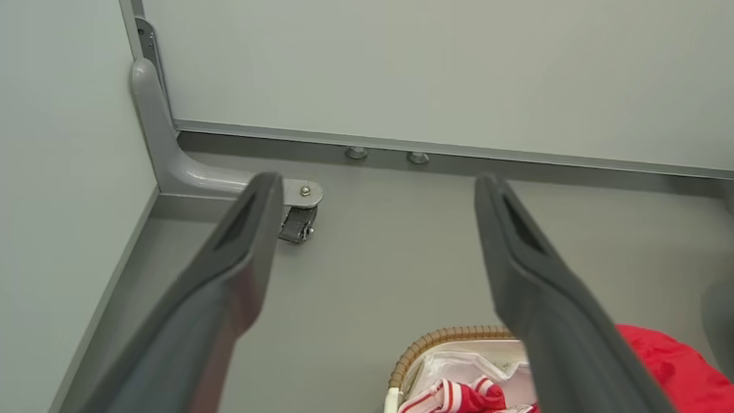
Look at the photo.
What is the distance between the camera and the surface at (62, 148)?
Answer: 38.2 centimetres.
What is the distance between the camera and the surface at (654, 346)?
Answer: 42.5 centimetres.
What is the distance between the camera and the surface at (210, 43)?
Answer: 59.5 centimetres.
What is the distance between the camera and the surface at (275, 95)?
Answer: 65.5 centimetres.
